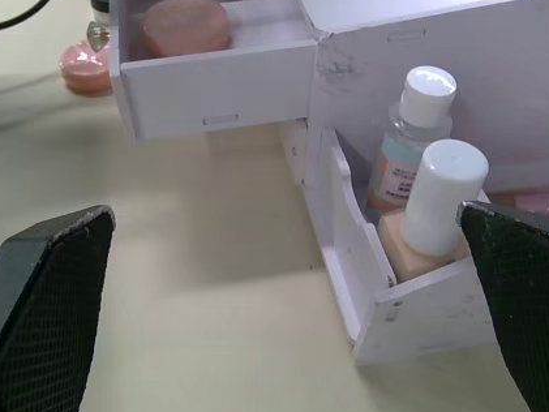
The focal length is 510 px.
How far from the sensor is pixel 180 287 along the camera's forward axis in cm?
28.8

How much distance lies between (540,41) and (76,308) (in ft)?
0.907

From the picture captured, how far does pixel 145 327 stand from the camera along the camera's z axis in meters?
0.272

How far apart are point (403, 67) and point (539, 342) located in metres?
0.205

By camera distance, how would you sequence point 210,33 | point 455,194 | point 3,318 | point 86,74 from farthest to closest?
1. point 86,74
2. point 210,33
3. point 455,194
4. point 3,318

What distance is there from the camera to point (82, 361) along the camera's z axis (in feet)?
0.263

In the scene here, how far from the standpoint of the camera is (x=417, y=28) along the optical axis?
0.247 metres

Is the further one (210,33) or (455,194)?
(210,33)

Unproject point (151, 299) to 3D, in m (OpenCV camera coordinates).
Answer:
(-0.068, 0.051, 0.283)

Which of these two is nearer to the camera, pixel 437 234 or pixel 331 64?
pixel 437 234

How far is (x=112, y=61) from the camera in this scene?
9.63 inches

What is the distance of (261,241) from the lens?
12.19 inches

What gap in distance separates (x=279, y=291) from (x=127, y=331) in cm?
8.5

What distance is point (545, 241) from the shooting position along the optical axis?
0.079m

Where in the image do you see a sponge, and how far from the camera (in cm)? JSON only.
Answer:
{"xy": [185, 26], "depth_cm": 30.5}

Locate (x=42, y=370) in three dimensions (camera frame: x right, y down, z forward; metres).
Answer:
(-0.031, 0.022, 0.067)

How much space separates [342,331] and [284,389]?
0.044 m

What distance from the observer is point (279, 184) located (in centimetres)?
33.9
